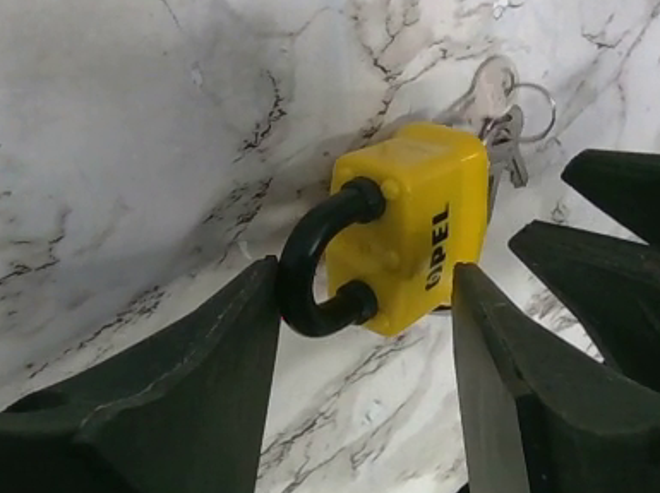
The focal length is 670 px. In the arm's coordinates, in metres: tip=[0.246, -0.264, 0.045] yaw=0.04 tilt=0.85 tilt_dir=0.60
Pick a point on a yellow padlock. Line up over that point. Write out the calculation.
Yellow padlock: pixel (400, 219)
Going straight down, the gripper lands at: (279, 226)
Error right in the picture ~ 0.012 m
Error up in the picture ~ 0.010 m
Picture right, in the arm's axes = (cos(yaw), sin(yaw)) = (cos(0.04), sin(0.04)) = (0.999, 0.040)
Picture up, in the arm's axes = (-sin(yaw), cos(yaw)) = (-0.040, 0.999)
Move = error right * picture right + error up * picture up = 0.012 * (0.999, 0.040) + 0.010 * (-0.040, 0.999) = (0.012, 0.010) m
Target = tip + move = (0.246, -0.264) + (0.012, 0.010) = (0.258, -0.254) m
Length of the move = sqrt(0.012**2 + 0.010**2) = 0.016 m
Lined up before the move (within 0.02 m)? 0.016 < 0.02, so yes
